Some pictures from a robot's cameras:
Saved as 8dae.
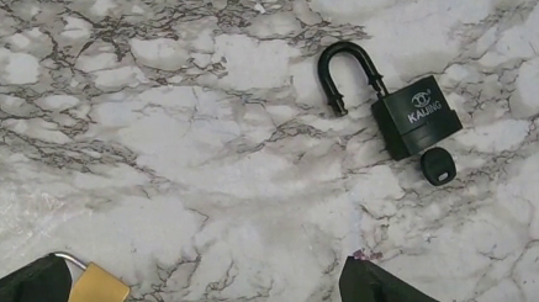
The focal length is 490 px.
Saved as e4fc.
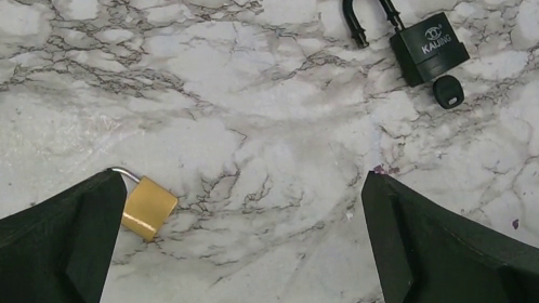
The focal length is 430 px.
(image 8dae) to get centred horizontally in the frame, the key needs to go left.
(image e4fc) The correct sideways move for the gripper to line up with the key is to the right.
